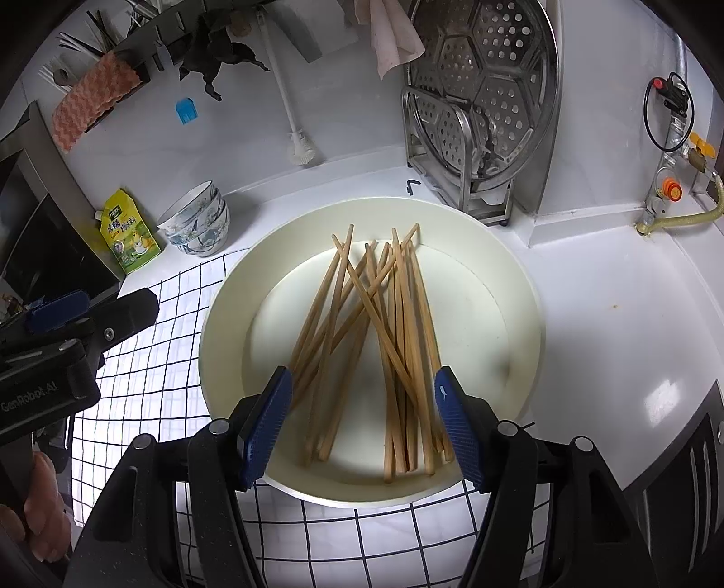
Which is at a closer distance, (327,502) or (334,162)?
(327,502)

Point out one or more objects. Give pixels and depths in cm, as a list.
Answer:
- black-and-white checked cloth [150,362]: 31.7 cm
- cream round basin [498,317]: 24.8 cm

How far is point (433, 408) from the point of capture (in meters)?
0.211

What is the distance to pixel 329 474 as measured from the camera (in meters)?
0.192

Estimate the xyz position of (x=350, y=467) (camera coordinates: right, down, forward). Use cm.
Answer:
(-1.0, 12.6, 19.5)

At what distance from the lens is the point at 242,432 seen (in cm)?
7.2

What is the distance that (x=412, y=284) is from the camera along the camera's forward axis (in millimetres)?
287

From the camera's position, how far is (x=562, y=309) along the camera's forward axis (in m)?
0.262

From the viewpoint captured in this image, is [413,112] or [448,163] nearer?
[448,163]

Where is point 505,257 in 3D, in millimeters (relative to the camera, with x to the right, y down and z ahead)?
(128, -46, 225)

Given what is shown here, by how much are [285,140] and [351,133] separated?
11.7 cm

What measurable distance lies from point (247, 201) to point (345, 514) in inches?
20.54

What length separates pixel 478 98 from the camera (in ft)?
0.707

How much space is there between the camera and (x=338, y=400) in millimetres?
228

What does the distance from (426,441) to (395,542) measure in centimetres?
9.7

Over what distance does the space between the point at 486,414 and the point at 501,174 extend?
0.247m

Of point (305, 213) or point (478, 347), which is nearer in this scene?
point (478, 347)

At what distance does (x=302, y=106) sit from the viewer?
0.365 metres
